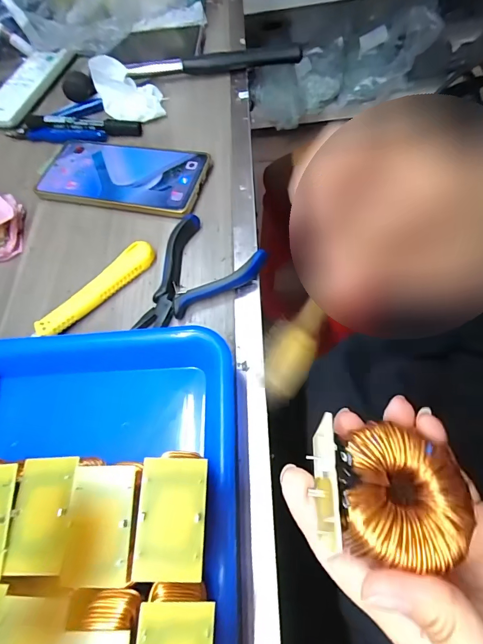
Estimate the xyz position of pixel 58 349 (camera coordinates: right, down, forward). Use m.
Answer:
(-0.128, 0.019, 0.259)

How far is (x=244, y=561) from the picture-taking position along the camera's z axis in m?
0.21

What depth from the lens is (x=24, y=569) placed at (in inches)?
6.59

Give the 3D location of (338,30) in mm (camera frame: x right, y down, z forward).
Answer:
(330, -992, 1255)

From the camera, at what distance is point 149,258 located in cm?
31.0

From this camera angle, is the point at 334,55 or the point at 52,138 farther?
the point at 334,55

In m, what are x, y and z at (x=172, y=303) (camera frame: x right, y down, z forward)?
(-0.052, -0.014, 0.281)

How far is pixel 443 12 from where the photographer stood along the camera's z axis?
1.17 m

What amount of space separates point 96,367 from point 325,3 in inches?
50.36

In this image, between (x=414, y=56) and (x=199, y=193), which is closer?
(x=199, y=193)

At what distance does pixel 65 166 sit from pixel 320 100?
3.754ft

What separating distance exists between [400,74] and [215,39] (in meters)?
0.95

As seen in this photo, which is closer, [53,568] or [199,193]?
[53,568]

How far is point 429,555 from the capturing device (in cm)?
13.0

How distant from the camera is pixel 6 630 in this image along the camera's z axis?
0.16 m

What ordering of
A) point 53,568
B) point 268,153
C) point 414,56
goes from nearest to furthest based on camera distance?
point 53,568
point 414,56
point 268,153

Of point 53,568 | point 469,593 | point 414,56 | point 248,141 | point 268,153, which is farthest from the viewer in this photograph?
point 268,153

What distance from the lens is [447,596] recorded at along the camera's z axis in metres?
0.12

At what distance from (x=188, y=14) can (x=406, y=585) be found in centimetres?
61.5

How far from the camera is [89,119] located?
15.81 inches

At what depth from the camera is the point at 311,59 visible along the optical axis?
123.2cm

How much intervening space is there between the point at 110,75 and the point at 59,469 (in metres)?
0.40

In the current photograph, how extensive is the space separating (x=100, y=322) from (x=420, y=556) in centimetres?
25.3
